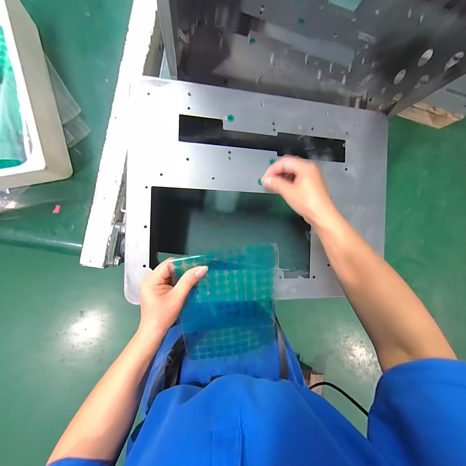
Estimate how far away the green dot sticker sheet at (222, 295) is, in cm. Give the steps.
Edge pixels: (226, 249), (226, 356)
Actual size: about 14.9 cm
Apparent size = 356 - 249 = 107 px
Focal length: about 210 px
Distance = focal length * actual size / apparent size = 210 * 14.9 / 107 = 29.2 cm
